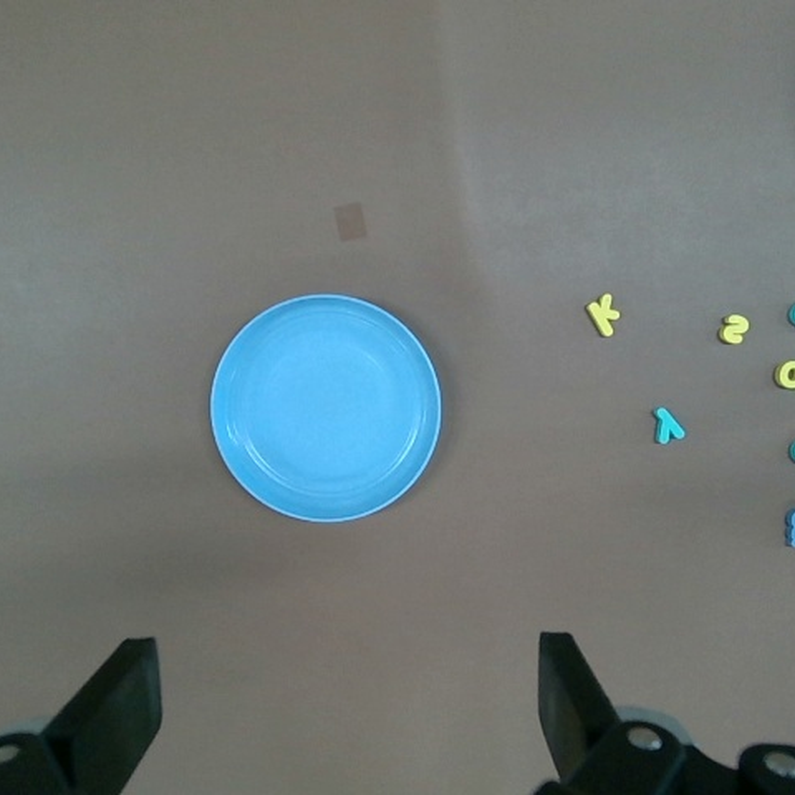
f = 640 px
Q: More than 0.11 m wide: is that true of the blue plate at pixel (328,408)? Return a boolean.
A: True
